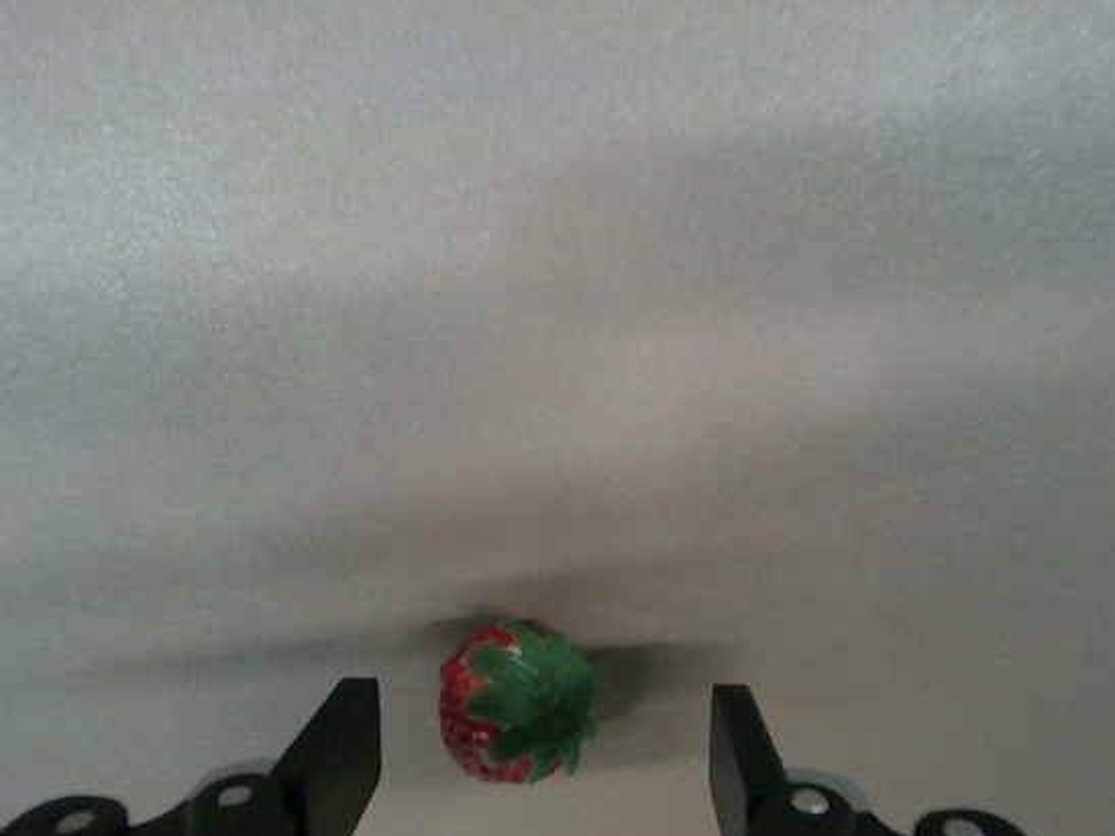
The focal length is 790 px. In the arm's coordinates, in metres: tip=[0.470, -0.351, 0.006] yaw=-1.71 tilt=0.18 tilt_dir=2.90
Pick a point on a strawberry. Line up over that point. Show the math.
Strawberry: at (516, 702)
Going straight down, the gripper lands at: (543, 745)
Offset right in the image: about -0.003 m
Offset up in the image: about 0.021 m
Image right, in the arm's axes = (cos(yaw), sin(yaw)) = (cos(-1.71), sin(-1.71)) = (-0.139, -0.990)
Image up, in the arm's axes = (-sin(yaw), cos(yaw)) = (0.990, -0.139)
Move = offset right * image right + offset up * image up = -0.003 * (-0.139, -0.990) + 0.021 * (0.990, -0.139) = (0.021, 0.000) m
Goal = tip + move = (0.470, -0.351) + (0.021, 0.000) = (0.491, -0.351) m
Distance to move = sqrt(0.021^2 + 0.000^2) = 0.021 m
Lined up already (within 0.02 m)? 0.021 >= 0.02, so no
